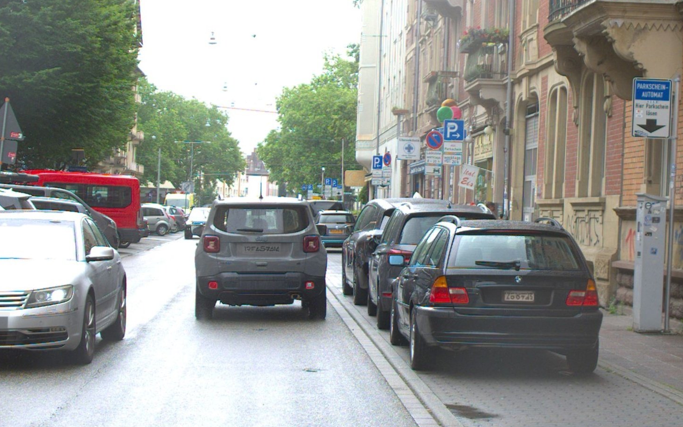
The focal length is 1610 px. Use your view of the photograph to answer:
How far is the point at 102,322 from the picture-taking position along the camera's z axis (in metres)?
15.3

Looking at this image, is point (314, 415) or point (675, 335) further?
point (675, 335)

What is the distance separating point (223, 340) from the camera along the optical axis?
59.2 ft

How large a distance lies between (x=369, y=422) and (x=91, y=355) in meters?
4.75

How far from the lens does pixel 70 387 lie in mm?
13066

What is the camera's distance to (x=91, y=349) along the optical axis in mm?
15213

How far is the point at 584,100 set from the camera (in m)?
28.5

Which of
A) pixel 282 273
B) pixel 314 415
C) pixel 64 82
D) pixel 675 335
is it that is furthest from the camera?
pixel 64 82

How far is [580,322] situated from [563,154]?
58.2 ft

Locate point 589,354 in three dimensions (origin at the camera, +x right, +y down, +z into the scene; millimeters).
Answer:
(2311, 1310, 15021)

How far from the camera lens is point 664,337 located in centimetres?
1975

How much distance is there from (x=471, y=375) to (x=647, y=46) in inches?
306

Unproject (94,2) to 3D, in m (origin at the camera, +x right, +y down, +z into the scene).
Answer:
(-8.64, -7.32, 56.10)

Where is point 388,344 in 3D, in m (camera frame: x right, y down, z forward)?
(0.53, 1.44, 17.88)

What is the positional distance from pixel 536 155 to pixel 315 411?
24.5 metres

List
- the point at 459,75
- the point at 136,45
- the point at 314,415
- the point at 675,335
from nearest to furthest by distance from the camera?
1. the point at 314,415
2. the point at 675,335
3. the point at 459,75
4. the point at 136,45

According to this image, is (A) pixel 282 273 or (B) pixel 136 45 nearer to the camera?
(A) pixel 282 273

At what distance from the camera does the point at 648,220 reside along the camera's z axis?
76.9ft

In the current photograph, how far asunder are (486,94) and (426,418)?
28144 millimetres

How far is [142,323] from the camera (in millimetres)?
19867

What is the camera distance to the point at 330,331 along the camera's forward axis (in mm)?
19491

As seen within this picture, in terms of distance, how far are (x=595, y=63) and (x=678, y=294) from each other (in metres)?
6.80

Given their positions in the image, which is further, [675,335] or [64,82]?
[64,82]
